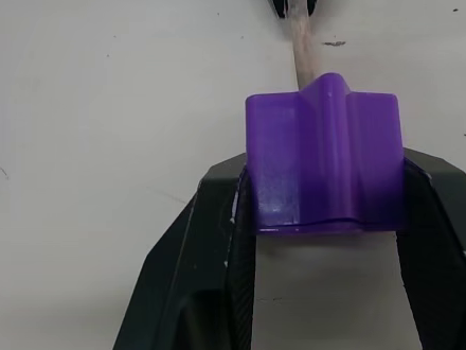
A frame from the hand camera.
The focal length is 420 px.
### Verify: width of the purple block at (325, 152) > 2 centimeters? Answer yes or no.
yes

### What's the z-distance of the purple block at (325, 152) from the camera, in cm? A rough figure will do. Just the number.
8

